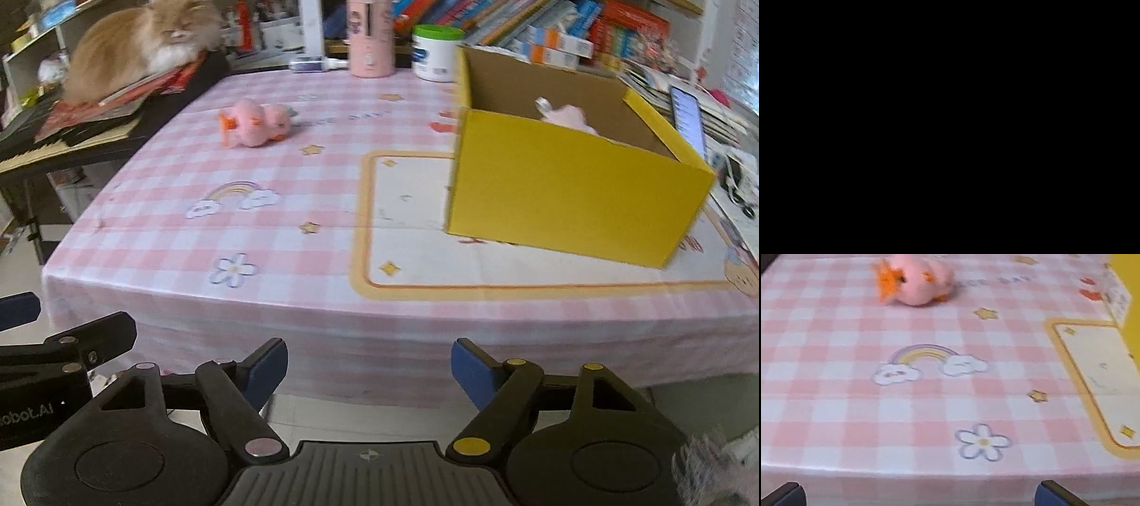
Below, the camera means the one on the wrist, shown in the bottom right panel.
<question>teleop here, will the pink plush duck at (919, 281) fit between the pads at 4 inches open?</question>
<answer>Yes.</answer>
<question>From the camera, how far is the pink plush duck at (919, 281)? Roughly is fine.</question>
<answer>Roughly 16 inches.</answer>
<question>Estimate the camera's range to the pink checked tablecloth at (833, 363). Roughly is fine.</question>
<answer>Roughly 14 inches.</answer>
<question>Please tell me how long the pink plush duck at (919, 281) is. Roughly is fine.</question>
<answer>Roughly 4 inches.</answer>
